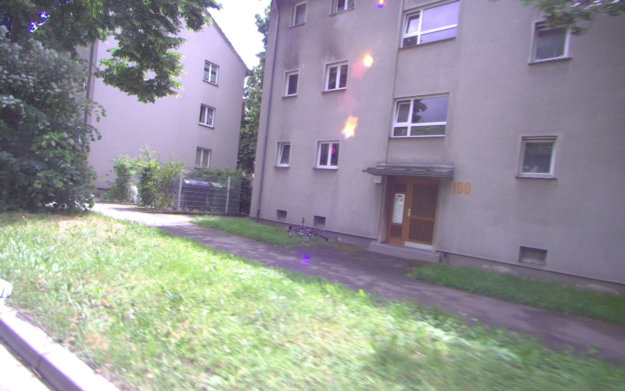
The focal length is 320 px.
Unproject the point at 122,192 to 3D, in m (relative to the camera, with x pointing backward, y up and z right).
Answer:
(-14.68, 0.51, -8.74)

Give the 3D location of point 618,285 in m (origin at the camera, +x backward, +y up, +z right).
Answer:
(-6.99, -1.71, 6.62)

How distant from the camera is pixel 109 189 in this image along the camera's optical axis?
17.0 m

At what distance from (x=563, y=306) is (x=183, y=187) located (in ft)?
42.2

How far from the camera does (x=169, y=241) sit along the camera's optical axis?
6534 mm

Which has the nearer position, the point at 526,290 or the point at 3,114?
the point at 526,290

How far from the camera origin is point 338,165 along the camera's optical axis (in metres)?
11.3

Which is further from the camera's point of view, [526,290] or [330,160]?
[330,160]

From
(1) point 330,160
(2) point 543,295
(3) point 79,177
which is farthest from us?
(1) point 330,160

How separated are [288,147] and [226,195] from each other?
13.3 ft

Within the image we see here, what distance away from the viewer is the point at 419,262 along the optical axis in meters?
8.81

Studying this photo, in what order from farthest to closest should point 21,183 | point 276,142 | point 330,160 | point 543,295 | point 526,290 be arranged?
point 276,142, point 330,160, point 21,183, point 526,290, point 543,295

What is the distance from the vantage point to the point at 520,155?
8140 millimetres

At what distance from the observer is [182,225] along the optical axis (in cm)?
1037

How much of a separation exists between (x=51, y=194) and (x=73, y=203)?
2.37 feet

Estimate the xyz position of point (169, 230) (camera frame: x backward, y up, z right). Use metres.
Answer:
(-9.21, -0.73, -4.13)

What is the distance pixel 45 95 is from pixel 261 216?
25.4 ft

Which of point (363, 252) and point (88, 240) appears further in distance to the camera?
point (363, 252)

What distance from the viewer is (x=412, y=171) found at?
358 inches

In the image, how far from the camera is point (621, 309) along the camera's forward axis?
18.3 feet

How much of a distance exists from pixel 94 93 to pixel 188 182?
24.8 ft

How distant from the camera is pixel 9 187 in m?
8.12

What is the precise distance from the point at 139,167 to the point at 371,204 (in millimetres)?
11673
